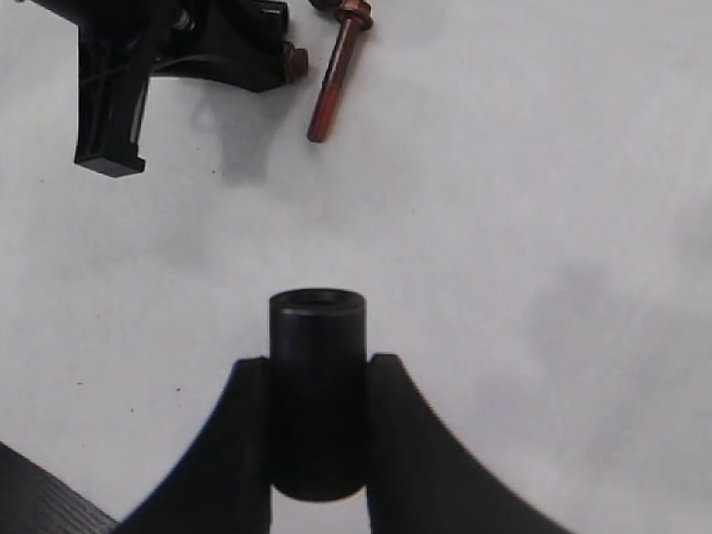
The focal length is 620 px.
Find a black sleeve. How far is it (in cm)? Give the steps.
Location: (317, 325)
Endpoints: (317, 289), (317, 501)
Size in pixels = 501 - 289 = 212 px
True size ≈ 3.5 cm
Distance = focal length * true size / size in pixels = 620 * 3.5 / 212 = 10.2 cm
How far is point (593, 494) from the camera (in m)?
0.258
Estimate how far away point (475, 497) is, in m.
0.072
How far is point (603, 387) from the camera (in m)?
0.268
